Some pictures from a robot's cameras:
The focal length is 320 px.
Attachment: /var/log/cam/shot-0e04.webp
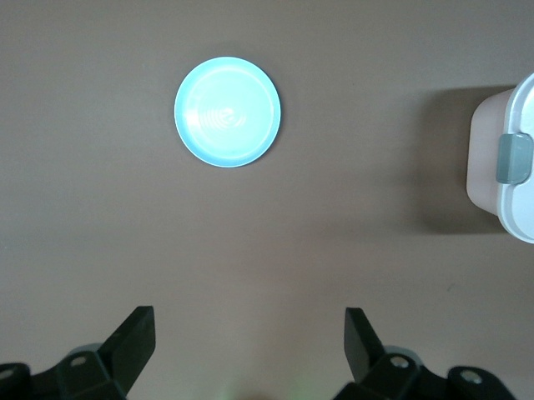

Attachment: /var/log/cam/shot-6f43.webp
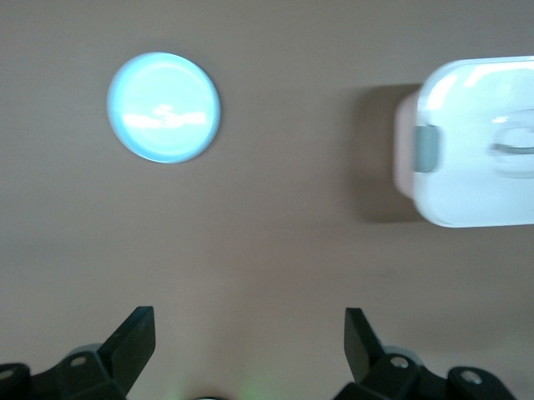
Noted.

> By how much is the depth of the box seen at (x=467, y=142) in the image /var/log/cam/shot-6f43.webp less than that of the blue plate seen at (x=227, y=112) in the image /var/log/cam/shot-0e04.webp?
11.4 cm
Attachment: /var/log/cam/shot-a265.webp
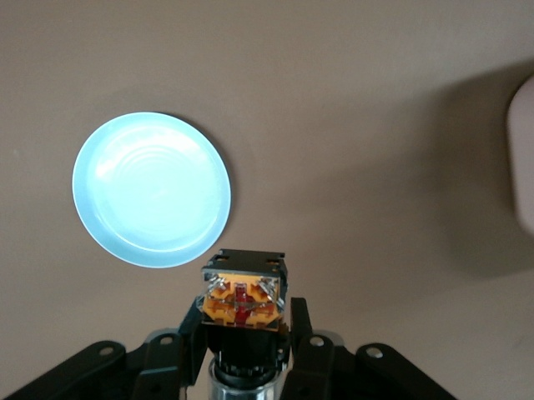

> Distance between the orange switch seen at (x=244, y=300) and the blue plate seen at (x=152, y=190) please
roughly 29.7 cm
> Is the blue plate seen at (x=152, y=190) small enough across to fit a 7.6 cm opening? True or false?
false
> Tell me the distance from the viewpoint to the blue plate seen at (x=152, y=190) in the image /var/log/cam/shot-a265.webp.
roughly 38.6 cm
